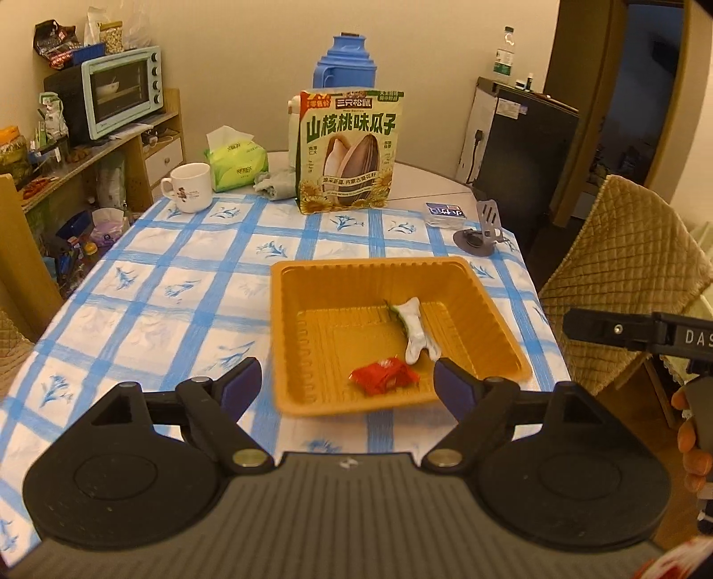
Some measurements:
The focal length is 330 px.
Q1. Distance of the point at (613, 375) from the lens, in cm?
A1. 61.7 centimetres.

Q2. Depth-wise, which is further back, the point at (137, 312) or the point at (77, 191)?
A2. The point at (77, 191).

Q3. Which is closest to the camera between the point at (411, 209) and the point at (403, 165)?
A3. The point at (411, 209).

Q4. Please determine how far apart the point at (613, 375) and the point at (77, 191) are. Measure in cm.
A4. 199.7 centimetres.

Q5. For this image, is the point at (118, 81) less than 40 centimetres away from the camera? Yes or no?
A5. No.

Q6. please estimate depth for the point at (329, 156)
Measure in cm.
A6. 57.2 centimetres.

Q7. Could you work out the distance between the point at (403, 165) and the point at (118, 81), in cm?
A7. 109.9 centimetres.

